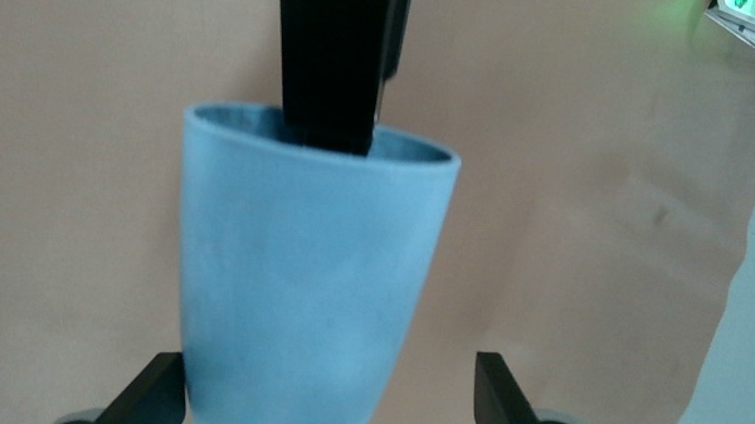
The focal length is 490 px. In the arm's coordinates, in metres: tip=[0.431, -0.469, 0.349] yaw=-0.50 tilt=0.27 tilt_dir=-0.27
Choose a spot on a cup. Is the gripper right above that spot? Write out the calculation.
Cup: pixel (308, 244)
Spot straight below the gripper: (330, 381)
Error right in the picture ≈ -0.013 m
Error up in the picture ≈ 0.053 m
Picture right, in the arm's axes = (cos(yaw), sin(yaw)) = (cos(-0.50), sin(-0.50)) = (0.878, -0.479)
Picture up, in the arm's axes = (-sin(yaw), cos(yaw)) = (0.479, 0.878)
Move = error right × picture right + error up × picture up = -0.013 × (0.878, -0.479) + 0.053 × (0.479, 0.878) = (0.014, 0.053) m
New position = tip + move = (0.431, -0.469) + (0.014, 0.053) = (0.445, -0.416) m
Distance to move = √(0.014² + 0.053²) = 0.055 m
Lined up (within 0.02 m)? 0.055 ≥ 0.02, so no
